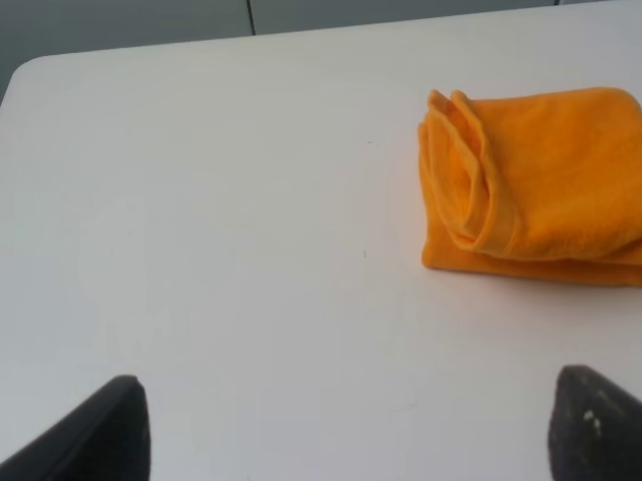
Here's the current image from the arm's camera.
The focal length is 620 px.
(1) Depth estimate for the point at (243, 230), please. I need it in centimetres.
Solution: About 48 centimetres.
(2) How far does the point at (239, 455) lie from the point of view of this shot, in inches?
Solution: About 15 inches.
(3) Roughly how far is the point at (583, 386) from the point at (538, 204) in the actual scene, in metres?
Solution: About 0.33 metres.
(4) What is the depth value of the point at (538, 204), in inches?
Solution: About 16 inches.
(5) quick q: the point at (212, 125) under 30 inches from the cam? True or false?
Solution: True.
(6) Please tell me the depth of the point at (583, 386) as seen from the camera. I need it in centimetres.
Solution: About 10 centimetres.
